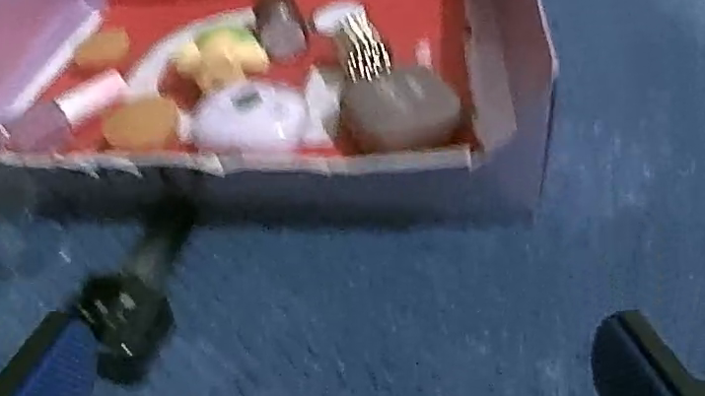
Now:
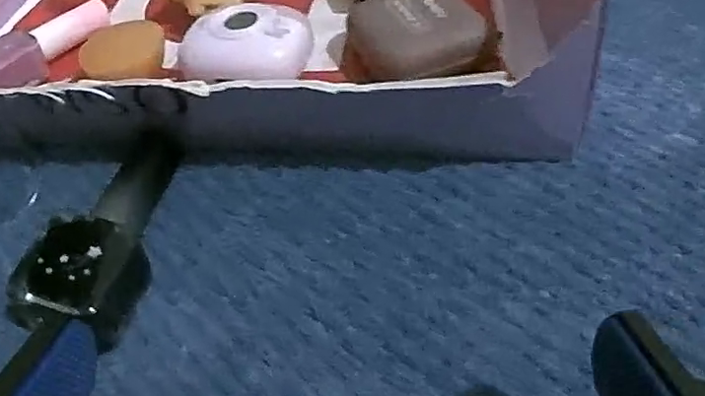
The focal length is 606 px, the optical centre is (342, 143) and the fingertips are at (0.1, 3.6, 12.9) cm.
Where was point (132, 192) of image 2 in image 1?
[156, 252]
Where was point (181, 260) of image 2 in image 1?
[199, 308]
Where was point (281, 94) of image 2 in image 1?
[283, 175]
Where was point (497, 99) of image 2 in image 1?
[464, 173]
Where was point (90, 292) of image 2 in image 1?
[123, 334]
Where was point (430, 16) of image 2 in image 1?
[412, 97]
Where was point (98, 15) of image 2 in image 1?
[116, 87]
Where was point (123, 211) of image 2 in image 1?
[150, 268]
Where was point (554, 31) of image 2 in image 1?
[521, 105]
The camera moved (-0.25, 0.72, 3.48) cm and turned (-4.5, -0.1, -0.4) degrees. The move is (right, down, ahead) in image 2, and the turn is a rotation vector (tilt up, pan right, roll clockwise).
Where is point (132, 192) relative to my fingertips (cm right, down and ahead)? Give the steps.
Match in image 1: (156, 252)
Lens distortion: small
Without the rotation = (156, 252) rotated by (4.5, 0.1, 0.4) degrees = (159, 202)
Disparity in x = 159 - 132 = 27 px
Pixels from centre = 159 - 342 = -183 px
Depth = (focal length · move right - pixels from centre · move ahead) / disparity = (606 · (-0.25) - (-183) · 3.48) / 27 = (-151.5 - (-636.84)) / 27 = 485.34 / 27 = 18.0 cm
Right of the camera ≈ -6.5 cm
Down from the camera ≈ 1.5 cm
Offset = (right, down, depth) - fingertips = (-6.5, 1.5, 18.0) - (0.1, 3.6, 12.9) = (-6.6, -2.1, 5.1) cm
Would the fingertips close on that exact spot? no
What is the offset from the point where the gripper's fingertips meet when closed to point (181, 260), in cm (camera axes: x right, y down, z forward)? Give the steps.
Match in image 1: (199, 308)
Lens distortion: too large to triangulate
Depth ≈ 17.7 cm
Right of the camera ≈ -4.9 cm
Down from the camera ≈ 3.5 cm
Offset = (right, down, depth) - fingertips = (-4.9, 3.5, 17.7) - (0.1, 3.6, 12.9) = (-5.0, -0.1, 4.8) cm
Would the fingertips close on that exact spot? no
